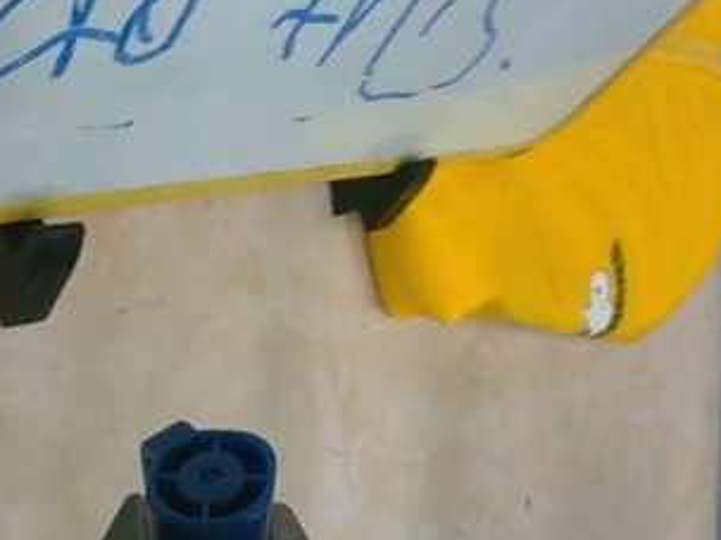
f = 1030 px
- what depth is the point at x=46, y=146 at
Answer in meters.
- 0.212 meters
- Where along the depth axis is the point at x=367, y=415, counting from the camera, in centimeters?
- 38.2 centimeters
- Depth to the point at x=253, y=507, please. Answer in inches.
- 3.8 inches
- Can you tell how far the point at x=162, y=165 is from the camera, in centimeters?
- 25.1 centimeters
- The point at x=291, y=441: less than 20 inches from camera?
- Yes
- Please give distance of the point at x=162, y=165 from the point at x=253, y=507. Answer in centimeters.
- 16.7 centimeters
